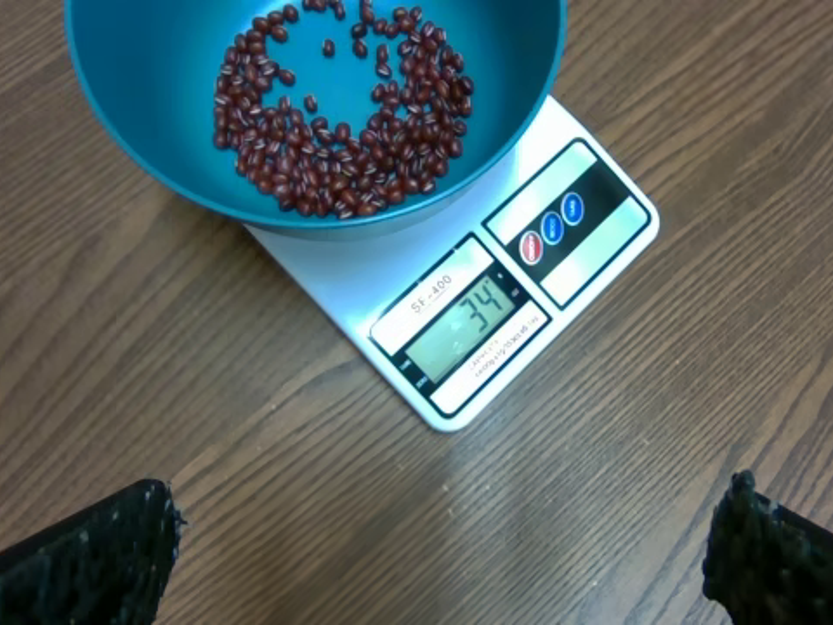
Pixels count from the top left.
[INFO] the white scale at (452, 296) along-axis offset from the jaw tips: 16 cm
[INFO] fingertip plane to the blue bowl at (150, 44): 17 cm
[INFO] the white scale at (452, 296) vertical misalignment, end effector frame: 3 cm down
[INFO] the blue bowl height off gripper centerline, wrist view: 7 cm up
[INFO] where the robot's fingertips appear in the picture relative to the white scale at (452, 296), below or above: below
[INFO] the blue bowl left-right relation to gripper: left
